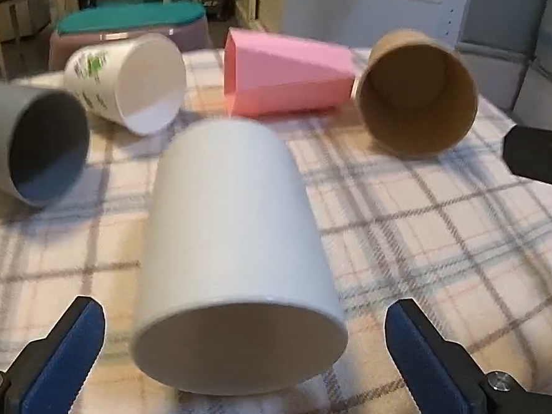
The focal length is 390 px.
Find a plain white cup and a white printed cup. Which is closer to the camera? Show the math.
Plain white cup: at (237, 257), depth ~ 10.2 cm
White printed cup: at (128, 83), depth ~ 24.1 cm
Depths: 10.2 < 24.1
Answer: plain white cup
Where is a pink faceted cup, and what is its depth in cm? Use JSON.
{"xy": [290, 77], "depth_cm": 26.8}
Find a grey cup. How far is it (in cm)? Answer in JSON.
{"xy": [9, 139], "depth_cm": 17.2}
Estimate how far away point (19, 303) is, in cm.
16.3
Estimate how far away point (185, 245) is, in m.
0.111
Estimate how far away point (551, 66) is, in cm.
119.9
